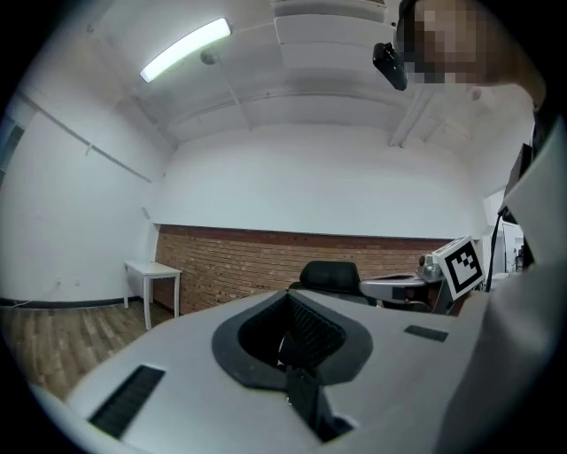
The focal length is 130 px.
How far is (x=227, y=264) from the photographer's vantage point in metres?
1.504

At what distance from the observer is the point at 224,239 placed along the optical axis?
1578 millimetres

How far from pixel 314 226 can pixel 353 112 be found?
5.516 feet

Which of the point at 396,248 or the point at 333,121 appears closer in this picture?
the point at 396,248

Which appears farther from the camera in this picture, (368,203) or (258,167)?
(258,167)

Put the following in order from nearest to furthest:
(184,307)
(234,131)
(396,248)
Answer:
(396,248) < (184,307) < (234,131)

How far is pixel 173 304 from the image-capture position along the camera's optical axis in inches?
57.94

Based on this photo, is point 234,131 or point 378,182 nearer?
point 378,182

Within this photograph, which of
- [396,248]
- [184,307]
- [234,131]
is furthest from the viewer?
[234,131]

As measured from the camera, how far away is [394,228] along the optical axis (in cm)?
120.8

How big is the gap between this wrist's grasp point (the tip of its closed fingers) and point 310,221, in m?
1.277

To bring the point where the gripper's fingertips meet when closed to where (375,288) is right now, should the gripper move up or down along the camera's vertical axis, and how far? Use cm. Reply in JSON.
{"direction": "down", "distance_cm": 4.3}

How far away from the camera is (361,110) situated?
131.0 cm

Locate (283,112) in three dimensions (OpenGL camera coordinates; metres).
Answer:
(-0.003, 1.581, -1.535)

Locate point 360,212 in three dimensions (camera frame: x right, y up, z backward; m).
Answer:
(0.804, 0.137, -1.299)

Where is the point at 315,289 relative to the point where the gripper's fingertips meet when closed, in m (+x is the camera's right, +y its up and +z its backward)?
(0.179, -0.327, -0.624)

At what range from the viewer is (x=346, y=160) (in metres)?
1.443

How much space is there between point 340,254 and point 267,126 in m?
2.041

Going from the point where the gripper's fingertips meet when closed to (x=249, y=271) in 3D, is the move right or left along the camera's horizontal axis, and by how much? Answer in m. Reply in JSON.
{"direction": "left", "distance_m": 0.405}

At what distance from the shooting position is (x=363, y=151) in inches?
56.68

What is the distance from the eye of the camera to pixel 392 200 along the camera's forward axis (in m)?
1.266

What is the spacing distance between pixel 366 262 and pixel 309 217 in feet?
2.649

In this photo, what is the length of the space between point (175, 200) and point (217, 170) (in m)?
0.822

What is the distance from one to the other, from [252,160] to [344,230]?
1.391 m

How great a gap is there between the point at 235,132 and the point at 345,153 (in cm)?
168.5

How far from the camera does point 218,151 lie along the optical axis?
1.767m

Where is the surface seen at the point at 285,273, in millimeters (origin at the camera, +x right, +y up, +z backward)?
(17, -524, -1397)
